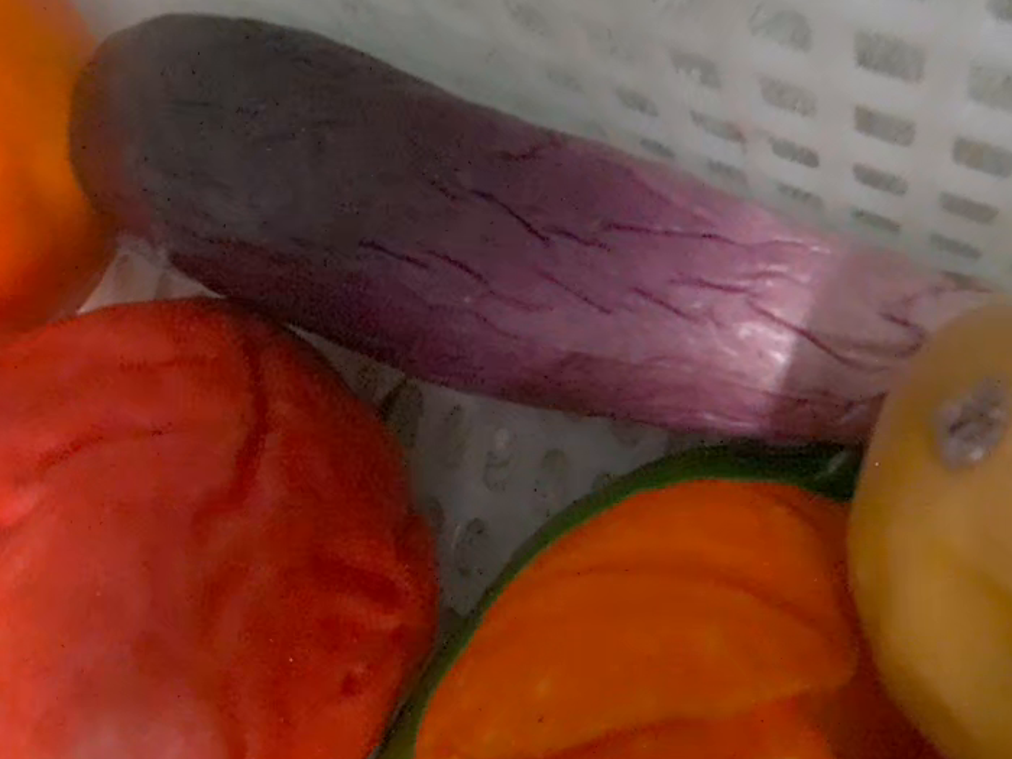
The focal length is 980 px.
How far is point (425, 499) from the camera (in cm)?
16.9
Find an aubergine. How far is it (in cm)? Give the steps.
Position in the image: (485, 240)
Edge pixels: (456, 388), (553, 130)
Apparent span = sqrt((553 - 456)^2 + (388 - 130)^2) = 276 px
Real span ≈ 3.5 cm
Distance from the camera = focal length * real span / apparent span = 980 * 3.5 / 276 = 12.4 cm
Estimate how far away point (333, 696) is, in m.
0.129
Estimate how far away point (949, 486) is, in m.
0.088
